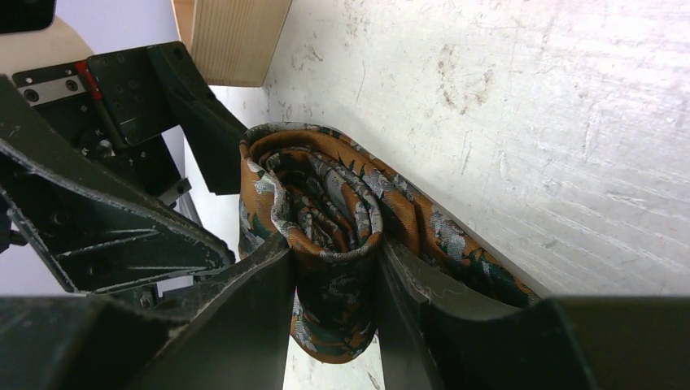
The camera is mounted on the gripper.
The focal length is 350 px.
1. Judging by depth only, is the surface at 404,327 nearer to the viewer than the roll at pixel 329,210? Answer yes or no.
yes
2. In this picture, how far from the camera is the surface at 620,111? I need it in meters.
about 0.079 m
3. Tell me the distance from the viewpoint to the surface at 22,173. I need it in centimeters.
about 14.5 cm
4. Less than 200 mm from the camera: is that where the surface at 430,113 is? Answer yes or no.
yes
